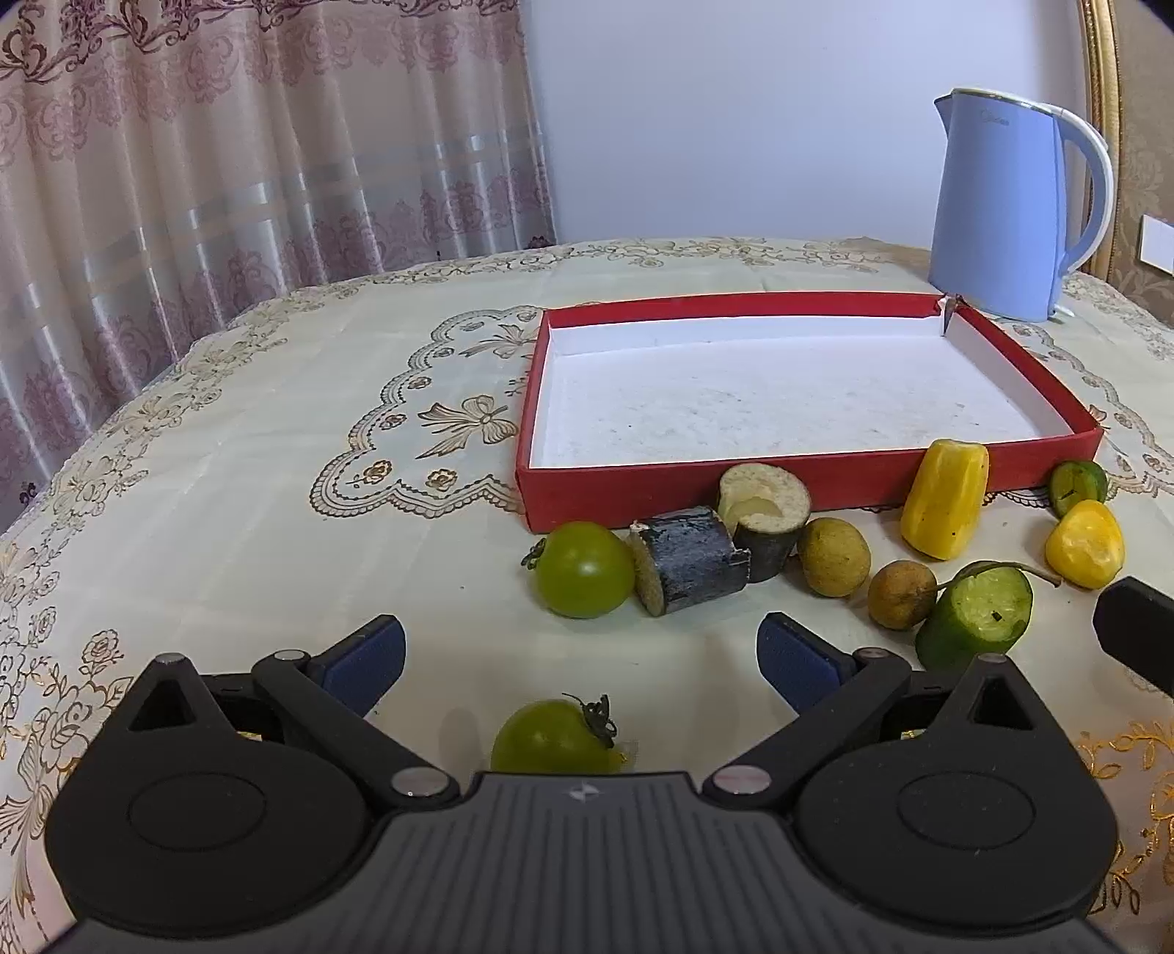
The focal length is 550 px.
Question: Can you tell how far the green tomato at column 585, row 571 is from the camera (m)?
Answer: Approximately 0.185m.

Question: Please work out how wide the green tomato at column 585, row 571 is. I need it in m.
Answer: Approximately 0.034m.

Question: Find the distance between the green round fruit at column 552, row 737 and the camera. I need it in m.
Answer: Approximately 0.132m.

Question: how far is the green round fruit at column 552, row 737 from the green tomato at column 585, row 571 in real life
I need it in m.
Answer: Approximately 0.065m.

